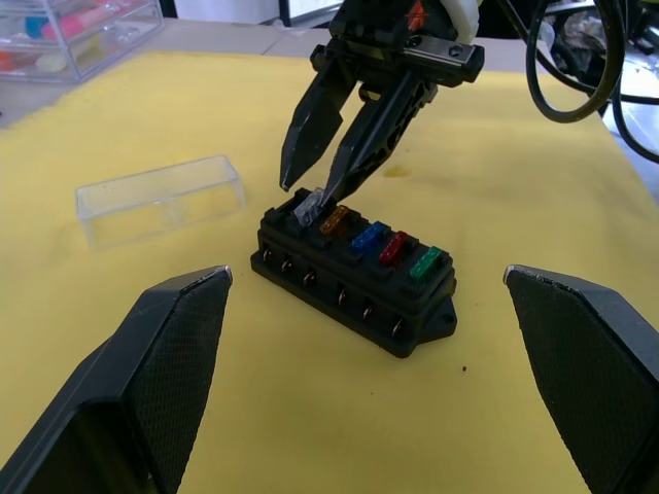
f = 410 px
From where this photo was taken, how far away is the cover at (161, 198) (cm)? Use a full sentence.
Relative to the camera, the cover at (161, 198) sits at a depth of 23.7 cm.
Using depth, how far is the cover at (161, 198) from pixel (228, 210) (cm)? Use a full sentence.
The direct distance between the cover at (161, 198) and pixel (228, 210) works out to 3.9 cm.
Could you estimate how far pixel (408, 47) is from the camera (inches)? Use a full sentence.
Relative to the camera, pixel (408, 47) sits at a depth of 7.1 in.
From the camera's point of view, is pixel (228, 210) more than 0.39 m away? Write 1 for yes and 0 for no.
0
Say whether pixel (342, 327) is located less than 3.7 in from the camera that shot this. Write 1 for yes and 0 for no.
0
